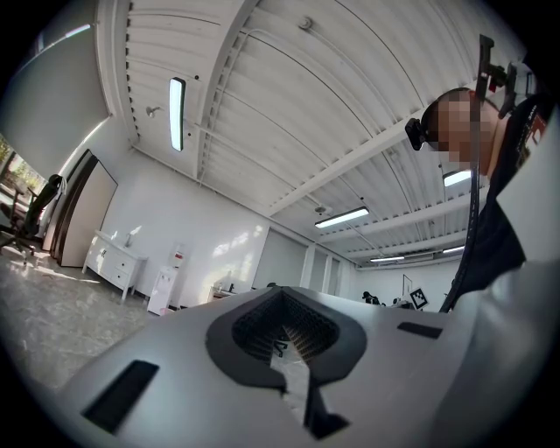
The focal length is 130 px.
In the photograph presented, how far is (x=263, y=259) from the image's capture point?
11.239 feet

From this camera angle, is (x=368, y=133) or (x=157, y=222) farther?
(x=157, y=222)

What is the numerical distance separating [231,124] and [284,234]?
3.02 metres

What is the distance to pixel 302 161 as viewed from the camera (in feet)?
6.37

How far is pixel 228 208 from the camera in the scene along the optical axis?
3.11m

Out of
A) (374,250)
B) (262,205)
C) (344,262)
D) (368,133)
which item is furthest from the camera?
(344,262)

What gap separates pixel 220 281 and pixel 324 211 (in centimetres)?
258.2

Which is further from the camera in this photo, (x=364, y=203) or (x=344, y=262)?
(x=344, y=262)

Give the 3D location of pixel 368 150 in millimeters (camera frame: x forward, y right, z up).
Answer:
(1291, 1059, 883)

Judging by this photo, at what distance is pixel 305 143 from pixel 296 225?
8.224 feet

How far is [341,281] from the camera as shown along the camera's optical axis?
15.071 ft

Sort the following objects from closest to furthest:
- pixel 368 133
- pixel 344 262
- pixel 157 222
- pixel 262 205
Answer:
pixel 368 133
pixel 157 222
pixel 262 205
pixel 344 262

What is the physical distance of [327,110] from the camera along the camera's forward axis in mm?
1181

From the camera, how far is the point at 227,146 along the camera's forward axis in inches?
76.89

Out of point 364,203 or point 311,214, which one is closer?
point 364,203

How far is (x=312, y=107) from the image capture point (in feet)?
3.90

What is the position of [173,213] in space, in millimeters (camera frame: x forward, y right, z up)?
(2399, -2293, 249)

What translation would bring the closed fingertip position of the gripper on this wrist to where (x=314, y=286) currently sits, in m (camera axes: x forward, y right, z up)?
(3.888, 1.106, -1.963)

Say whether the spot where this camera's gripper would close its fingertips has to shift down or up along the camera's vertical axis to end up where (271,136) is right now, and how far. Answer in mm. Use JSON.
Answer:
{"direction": "up", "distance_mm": 1301}

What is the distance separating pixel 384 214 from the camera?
2445mm

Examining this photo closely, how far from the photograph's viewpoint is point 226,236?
2.91 m

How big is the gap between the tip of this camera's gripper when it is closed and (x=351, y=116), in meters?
1.84

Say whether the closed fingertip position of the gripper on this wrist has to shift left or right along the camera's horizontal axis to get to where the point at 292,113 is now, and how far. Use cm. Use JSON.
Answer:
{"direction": "right", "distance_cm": 14.2}

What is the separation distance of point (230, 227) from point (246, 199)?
77.7cm

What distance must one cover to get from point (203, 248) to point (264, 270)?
1.62m

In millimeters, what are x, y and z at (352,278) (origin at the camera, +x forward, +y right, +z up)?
(4920, 3008, -2268)

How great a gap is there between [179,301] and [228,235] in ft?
5.78
